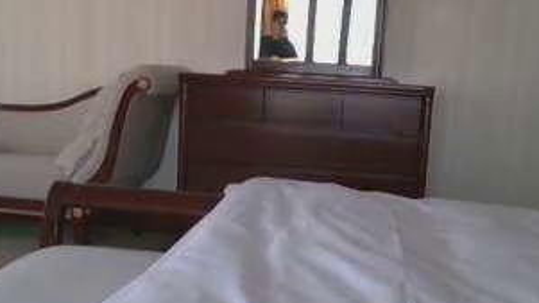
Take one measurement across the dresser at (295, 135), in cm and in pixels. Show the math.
Real size ≈ 115.0 cm
Edges: (179, 135), (428, 135)
Size in pixels = 428 - 179 = 249 px
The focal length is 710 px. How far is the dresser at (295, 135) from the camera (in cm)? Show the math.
Distance from the camera = focal length × real size / size in pixels = 710 × 115.0 / 249 = 327.9 cm
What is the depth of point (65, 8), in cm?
379.2
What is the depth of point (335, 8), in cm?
358.5
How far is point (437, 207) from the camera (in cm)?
156.2
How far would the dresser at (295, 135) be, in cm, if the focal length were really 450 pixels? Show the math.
Distance from the camera = focal length × real size / size in pixels = 450 × 115.0 / 249 = 207.8 cm
